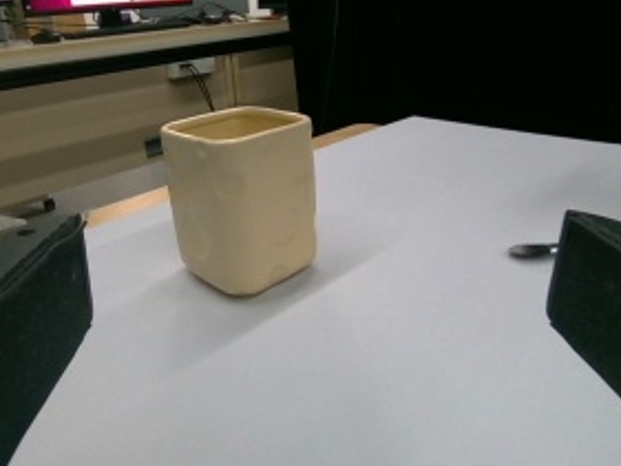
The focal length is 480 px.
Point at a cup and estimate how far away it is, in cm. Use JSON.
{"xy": [237, 151], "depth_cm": 27.4}
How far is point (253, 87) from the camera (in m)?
1.78
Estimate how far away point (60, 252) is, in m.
0.08
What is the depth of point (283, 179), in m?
0.30
